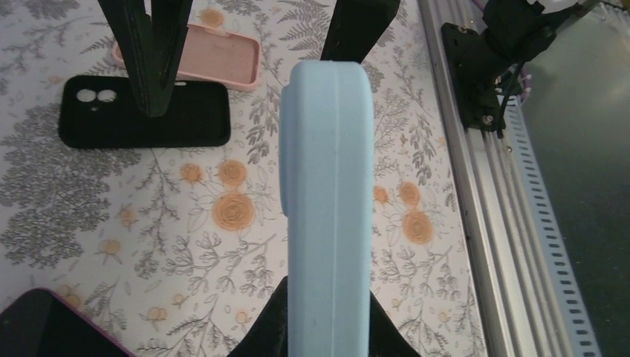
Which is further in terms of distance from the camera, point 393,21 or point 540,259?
point 393,21

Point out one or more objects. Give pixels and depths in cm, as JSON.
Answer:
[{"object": "empty pink case", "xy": [216, 56], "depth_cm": 37.7}, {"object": "empty black case", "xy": [119, 125], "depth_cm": 30.8}, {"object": "metal rail", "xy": [483, 222], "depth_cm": 39.3}]

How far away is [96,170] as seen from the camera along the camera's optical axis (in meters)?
0.290

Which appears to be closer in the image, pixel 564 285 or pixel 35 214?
pixel 35 214

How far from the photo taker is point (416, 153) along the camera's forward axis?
0.409 m

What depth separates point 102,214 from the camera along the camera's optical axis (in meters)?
0.277

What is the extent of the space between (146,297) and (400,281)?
0.779 ft

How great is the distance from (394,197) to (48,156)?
34.2 cm

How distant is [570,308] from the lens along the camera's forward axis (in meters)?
0.375

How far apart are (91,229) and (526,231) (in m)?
0.476

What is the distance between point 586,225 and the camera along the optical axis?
17.25 inches

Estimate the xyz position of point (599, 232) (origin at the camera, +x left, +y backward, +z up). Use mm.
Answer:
(-393, -440, -76)

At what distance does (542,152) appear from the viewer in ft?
1.562

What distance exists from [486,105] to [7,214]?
0.554m

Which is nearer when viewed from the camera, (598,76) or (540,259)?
(540,259)

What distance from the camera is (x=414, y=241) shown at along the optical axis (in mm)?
357

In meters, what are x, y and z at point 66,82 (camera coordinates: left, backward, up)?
(0.244, -0.311, 0.093)

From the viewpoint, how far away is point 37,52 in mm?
318
